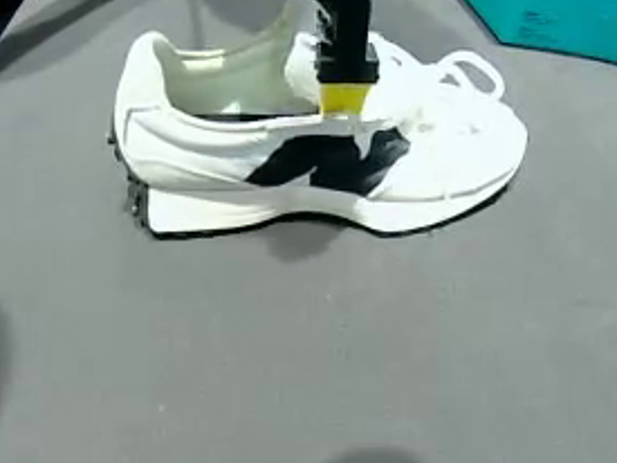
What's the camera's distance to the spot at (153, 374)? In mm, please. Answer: 262 millimetres
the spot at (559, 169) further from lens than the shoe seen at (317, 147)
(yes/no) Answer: yes
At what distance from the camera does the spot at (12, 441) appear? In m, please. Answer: 0.230 metres
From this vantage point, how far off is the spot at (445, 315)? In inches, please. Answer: 11.4 inches
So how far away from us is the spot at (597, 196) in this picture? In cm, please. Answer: 36.4 centimetres
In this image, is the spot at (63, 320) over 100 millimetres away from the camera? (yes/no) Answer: yes
